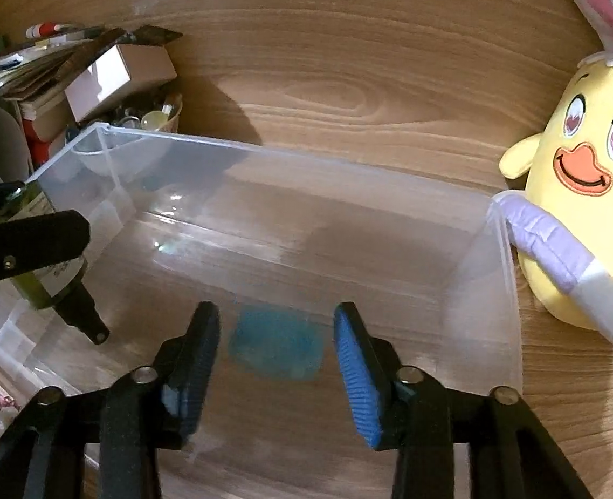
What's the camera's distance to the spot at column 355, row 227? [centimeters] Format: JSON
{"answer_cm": 19.3}

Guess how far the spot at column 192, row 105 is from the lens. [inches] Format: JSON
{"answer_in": 11.0}

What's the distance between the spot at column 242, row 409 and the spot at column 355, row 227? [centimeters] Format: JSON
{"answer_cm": 11.7}

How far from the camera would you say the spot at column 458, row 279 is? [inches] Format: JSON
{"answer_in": 7.2}

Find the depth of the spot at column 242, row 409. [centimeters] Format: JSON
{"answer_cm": 15.2}

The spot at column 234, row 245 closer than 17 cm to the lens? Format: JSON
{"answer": false}

